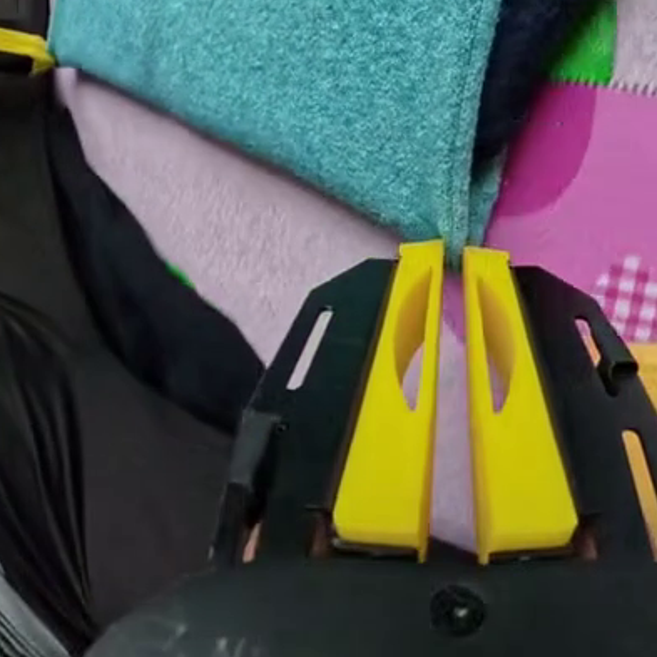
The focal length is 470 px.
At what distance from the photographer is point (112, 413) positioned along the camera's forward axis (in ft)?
1.263

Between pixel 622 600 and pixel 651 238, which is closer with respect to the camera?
pixel 622 600

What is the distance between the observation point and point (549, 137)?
171 mm

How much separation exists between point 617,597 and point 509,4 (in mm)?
181

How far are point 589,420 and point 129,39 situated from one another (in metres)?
0.385

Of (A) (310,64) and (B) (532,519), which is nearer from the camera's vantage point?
(B) (532,519)

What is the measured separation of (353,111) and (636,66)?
126 mm

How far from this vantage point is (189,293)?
38.5 centimetres

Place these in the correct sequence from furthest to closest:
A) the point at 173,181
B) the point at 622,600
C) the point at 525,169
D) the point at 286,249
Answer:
1. the point at 173,181
2. the point at 286,249
3. the point at 525,169
4. the point at 622,600

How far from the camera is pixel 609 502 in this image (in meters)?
0.059

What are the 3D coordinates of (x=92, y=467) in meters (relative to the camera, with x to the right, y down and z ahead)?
(-0.193, 0.114, 0.361)

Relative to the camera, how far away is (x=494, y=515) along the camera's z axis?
6.3cm

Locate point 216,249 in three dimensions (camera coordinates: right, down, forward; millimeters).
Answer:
(-86, -57, 354)

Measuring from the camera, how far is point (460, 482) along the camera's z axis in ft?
0.873

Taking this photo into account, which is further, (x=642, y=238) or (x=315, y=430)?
(x=642, y=238)

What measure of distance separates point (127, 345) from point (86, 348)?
4.9cm

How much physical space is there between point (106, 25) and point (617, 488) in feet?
1.459

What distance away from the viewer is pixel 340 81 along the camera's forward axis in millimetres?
199

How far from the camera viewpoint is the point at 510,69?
0.488 feet

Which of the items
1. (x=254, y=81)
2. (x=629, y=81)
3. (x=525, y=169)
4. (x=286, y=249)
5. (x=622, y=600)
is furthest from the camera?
(x=286, y=249)

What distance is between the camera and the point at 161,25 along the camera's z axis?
0.911ft

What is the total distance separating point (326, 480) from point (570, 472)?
3.8 centimetres

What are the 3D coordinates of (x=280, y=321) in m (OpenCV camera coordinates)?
(-0.034, -0.004, 0.329)
